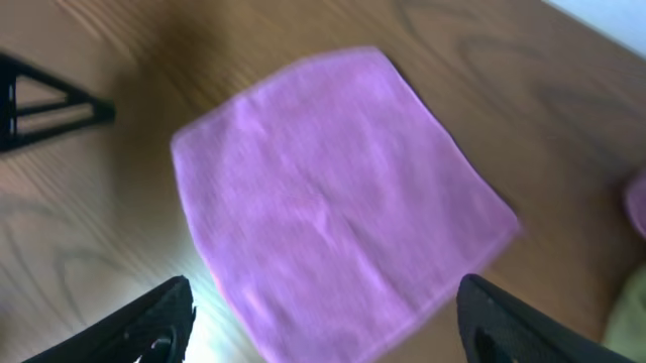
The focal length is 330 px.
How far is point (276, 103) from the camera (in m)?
0.37
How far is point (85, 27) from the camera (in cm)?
39.5
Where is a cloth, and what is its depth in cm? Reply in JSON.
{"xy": [346, 216], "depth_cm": 35.2}
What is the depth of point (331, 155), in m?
0.36
